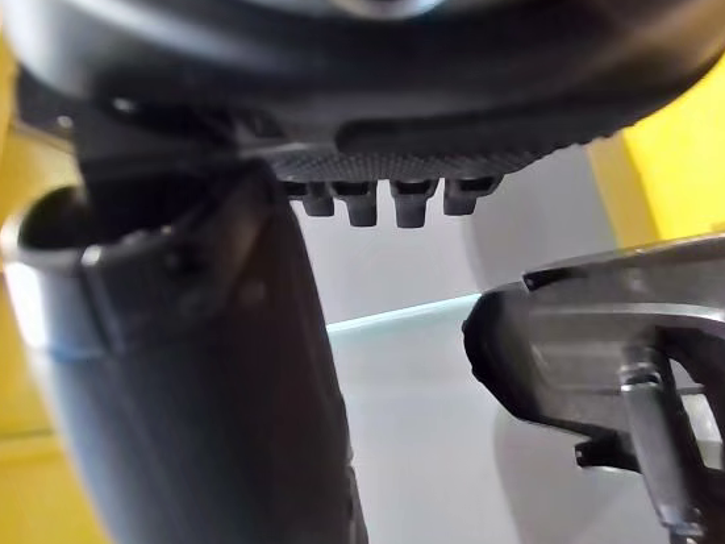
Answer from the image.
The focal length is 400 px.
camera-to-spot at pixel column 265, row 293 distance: 0.060 m
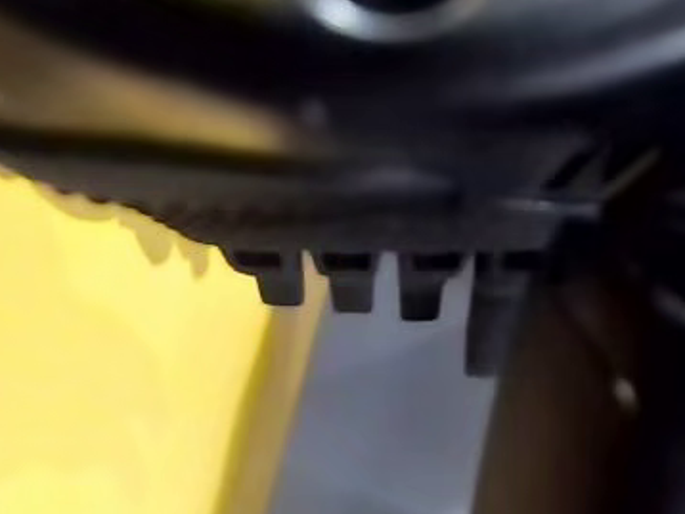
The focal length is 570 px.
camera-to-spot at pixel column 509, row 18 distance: 0.046 m
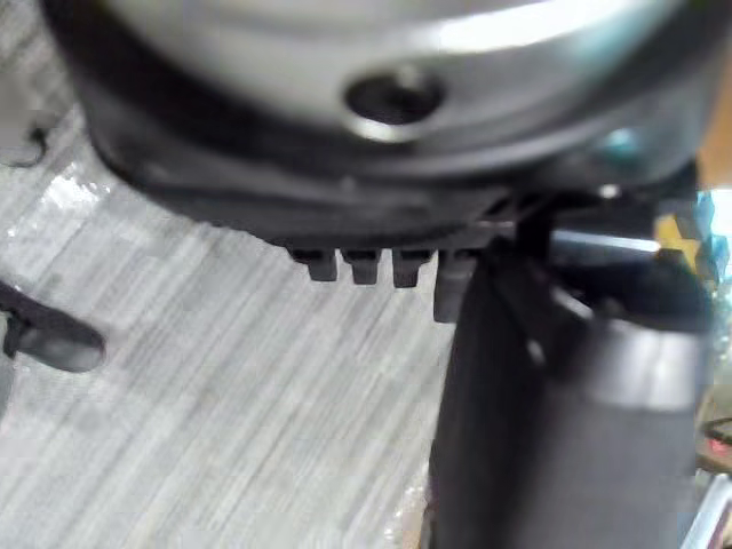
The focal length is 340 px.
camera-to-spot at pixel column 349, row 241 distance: 0.078 m
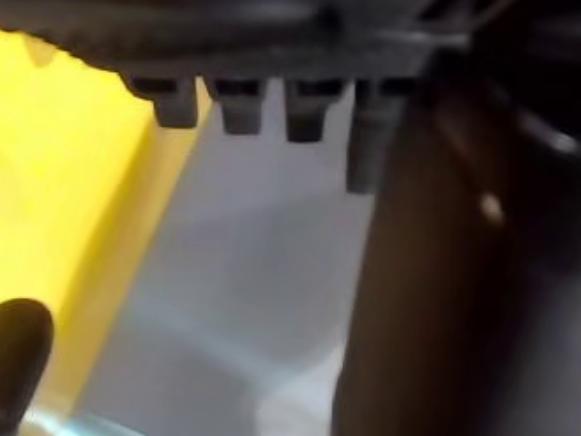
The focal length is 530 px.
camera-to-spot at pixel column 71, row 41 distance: 0.063 m
